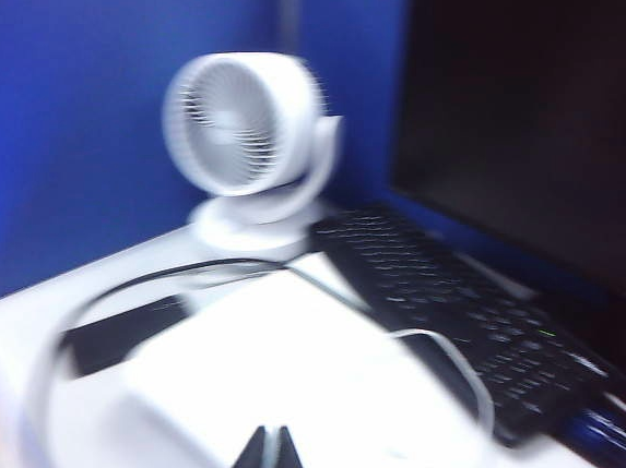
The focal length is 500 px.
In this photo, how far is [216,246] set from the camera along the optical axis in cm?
77.4

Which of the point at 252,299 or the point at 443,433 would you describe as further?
the point at 252,299

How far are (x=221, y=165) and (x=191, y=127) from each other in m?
0.067

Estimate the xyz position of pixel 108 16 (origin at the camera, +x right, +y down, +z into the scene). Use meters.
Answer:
(-0.261, -0.277, 0.643)

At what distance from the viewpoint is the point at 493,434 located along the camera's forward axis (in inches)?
18.80

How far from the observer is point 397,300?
63.4 cm

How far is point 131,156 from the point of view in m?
0.755

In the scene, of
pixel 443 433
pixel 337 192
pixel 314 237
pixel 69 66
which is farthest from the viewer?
pixel 337 192

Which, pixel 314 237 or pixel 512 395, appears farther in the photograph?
pixel 314 237

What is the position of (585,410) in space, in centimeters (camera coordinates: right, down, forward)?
(27.9, 18.2, 50.8)

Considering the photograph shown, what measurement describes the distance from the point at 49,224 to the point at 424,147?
0.535 metres

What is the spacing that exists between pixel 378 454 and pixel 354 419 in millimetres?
44

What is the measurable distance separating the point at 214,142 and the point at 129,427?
0.393 metres

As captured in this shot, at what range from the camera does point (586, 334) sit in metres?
0.592

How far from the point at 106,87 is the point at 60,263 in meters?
0.274

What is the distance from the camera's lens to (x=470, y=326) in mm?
587

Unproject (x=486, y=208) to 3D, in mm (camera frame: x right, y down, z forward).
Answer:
(182, -26, 521)

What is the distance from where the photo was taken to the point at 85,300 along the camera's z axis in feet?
2.393

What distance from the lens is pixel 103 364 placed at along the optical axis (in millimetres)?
625

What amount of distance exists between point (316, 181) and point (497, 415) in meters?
0.426

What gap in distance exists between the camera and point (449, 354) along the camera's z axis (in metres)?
0.554

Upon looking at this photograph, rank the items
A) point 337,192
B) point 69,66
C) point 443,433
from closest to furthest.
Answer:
point 443,433
point 69,66
point 337,192

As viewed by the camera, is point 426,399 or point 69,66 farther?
point 69,66
